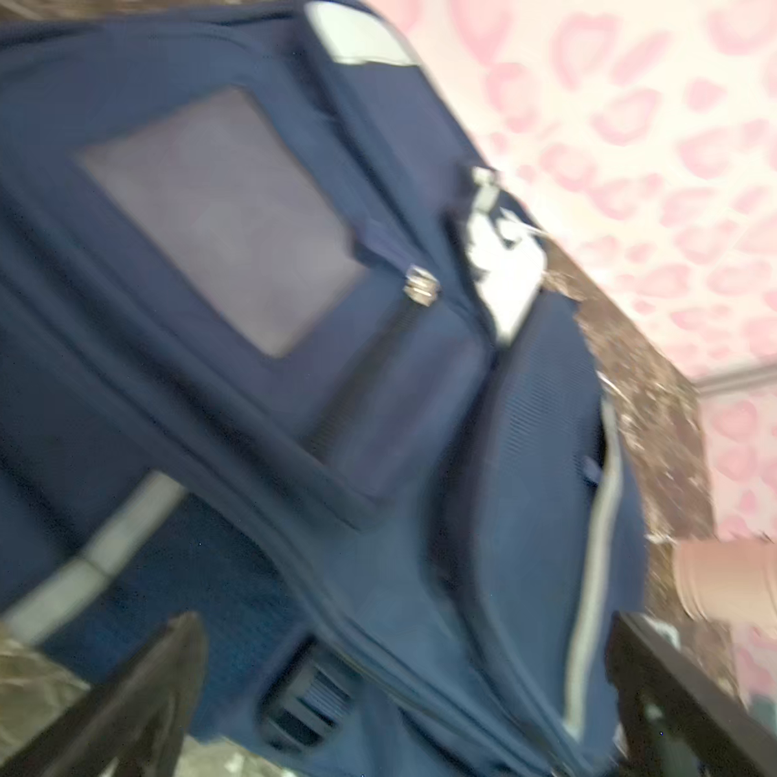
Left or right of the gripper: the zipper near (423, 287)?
right
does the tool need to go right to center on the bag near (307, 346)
no
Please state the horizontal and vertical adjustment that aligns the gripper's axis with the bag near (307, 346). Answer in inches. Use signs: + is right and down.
-1.4, -1.0
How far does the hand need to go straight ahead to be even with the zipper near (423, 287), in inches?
6.1
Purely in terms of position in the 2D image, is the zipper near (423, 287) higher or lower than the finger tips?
higher
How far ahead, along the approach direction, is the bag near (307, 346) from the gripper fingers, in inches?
3.9
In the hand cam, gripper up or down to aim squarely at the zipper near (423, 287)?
up
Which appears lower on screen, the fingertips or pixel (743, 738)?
pixel (743, 738)
